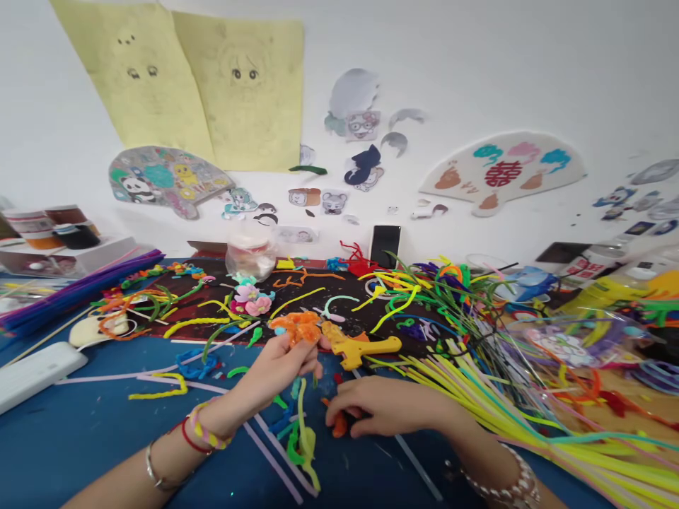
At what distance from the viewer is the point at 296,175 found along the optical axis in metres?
0.530

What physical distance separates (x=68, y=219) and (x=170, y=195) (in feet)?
0.839

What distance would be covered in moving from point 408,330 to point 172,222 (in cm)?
70.3

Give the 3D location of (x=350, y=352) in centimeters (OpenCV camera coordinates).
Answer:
(1.6, 20.5, 35.0)

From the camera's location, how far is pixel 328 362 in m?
0.354

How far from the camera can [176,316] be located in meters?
0.400

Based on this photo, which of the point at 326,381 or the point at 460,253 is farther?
the point at 460,253

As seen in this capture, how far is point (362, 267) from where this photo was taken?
0.593 m

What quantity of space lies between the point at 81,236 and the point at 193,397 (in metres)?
0.565

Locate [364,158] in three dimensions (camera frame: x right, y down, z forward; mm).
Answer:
(51, -280, 515)

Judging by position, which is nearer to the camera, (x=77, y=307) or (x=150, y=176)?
(x=77, y=307)

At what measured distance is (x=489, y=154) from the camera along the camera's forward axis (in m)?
0.524

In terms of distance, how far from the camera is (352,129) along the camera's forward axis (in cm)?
47.4

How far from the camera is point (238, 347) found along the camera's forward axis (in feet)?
1.172

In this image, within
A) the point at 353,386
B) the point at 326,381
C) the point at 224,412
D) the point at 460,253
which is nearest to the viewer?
the point at 224,412

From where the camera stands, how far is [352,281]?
0.567 meters

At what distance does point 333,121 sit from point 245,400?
1.971ft

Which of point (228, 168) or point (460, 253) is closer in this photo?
point (228, 168)

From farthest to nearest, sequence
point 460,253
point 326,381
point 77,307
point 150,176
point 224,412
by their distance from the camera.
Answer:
1. point 460,253
2. point 150,176
3. point 77,307
4. point 326,381
5. point 224,412

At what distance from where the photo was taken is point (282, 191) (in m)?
0.553

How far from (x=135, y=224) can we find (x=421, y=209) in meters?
0.809

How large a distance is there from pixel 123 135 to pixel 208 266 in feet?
1.404

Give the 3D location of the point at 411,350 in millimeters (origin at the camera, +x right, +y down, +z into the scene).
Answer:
(120, 220, 395)
